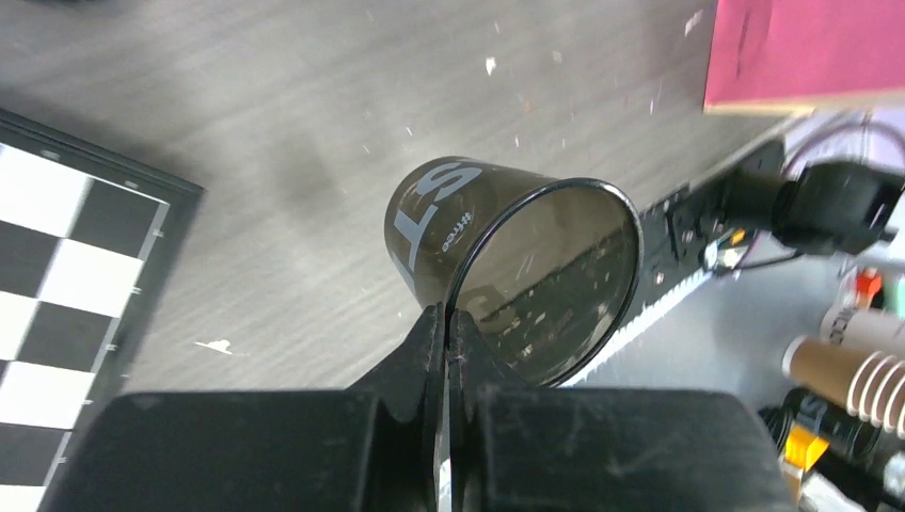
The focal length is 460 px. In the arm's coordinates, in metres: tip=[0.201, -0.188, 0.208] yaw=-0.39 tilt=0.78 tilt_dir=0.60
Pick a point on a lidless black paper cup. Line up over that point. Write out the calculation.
Lidless black paper cup: at (513, 242)
Going straight down, the gripper lands at: (413, 293)
Error right in the image ≈ 0.044 m
Error up in the image ≈ 0.015 m
Image right, in the arm's axes = (cos(yaw), sin(yaw)) = (cos(-0.39), sin(-0.39)) = (0.925, -0.380)
Image up, in the arm's axes = (-sin(yaw), cos(yaw)) = (0.380, 0.925)
Move = error right × image right + error up × image up = 0.044 × (0.925, -0.380) + 0.015 × (0.380, 0.925) = (0.046, -0.003) m
Goal = tip + move = (0.201, -0.188) + (0.046, -0.003) = (0.247, -0.191) m
Distance to move = √(0.046² + (-0.003)²) = 0.046 m
Lined up already (within 0.02 m)? 0.046 ≥ 0.02, so no
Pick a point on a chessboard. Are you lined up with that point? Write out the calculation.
Chessboard: at (95, 210)
Going straight down, the gripper lands at: (413, 293)
Error right in the image ≈ -0.115 m
Error up in the image ≈ 0.020 m
Image right, in the arm's axes = (cos(yaw), sin(yaw)) = (cos(-0.39), sin(-0.39)) = (0.925, -0.380)
Image up, in the arm's axes = (-sin(yaw), cos(yaw)) = (0.380, 0.925)
Move = error right × image right + error up × image up = -0.115 × (0.925, -0.380) + 0.020 × (0.380, 0.925) = (-0.099, 0.062) m
Goal = tip + move = (0.201, -0.188) + (-0.099, 0.062) = (0.102, -0.126) m
Distance to move = √((-0.099)² + 0.062²) = 0.117 m
Lined up (within 0.02 m)? 0.117 ≥ 0.02, so no
